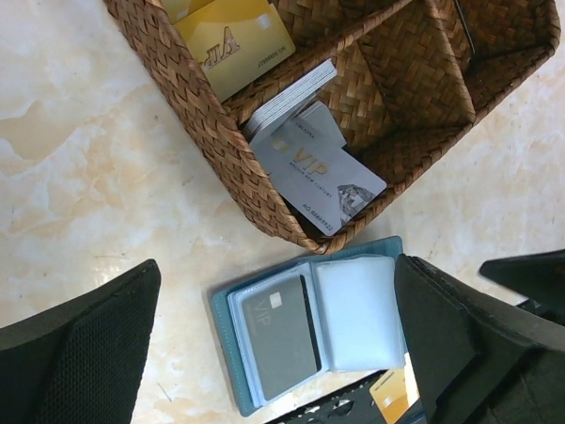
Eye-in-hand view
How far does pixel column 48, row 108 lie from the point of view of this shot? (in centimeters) Its depth is about 23.0 centimeters.
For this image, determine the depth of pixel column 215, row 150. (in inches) The depth is 9.3 inches.
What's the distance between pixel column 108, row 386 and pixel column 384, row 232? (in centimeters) My estimate is 28.5 centimeters.
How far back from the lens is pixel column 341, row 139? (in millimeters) Approximately 313 millimeters.
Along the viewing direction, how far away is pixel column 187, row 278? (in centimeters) Estimated at 27.9 centimeters.
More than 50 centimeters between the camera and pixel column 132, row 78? No
